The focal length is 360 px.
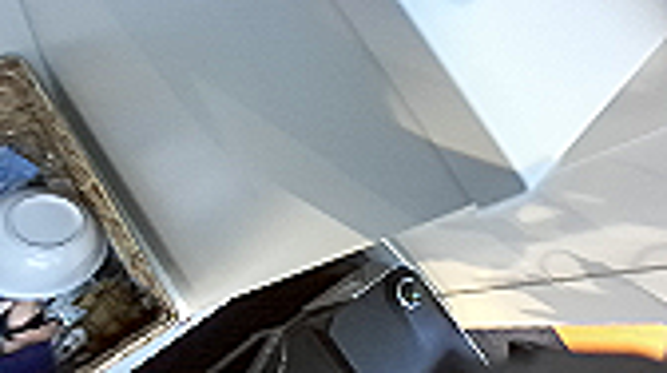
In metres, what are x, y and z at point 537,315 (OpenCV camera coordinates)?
(0.388, 0.221, 0.658)

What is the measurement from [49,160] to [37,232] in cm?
14.1

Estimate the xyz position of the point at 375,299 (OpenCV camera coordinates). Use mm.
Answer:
(86, 191, 658)

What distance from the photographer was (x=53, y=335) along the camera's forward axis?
53.6cm

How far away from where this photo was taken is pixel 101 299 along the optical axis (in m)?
0.576

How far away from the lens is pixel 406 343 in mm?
643

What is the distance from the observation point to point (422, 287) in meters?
0.703

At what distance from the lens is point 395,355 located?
0.625 metres

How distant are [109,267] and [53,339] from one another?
0.123 meters

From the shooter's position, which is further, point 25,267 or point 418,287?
point 418,287

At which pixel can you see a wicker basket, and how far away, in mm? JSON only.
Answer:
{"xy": [73, 188], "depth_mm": 592}

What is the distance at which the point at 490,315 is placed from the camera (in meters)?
0.730

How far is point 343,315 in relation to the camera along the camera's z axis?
62.4 cm

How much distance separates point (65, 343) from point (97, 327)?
44 millimetres

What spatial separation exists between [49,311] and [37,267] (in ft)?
0.261

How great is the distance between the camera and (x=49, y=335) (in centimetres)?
53.5
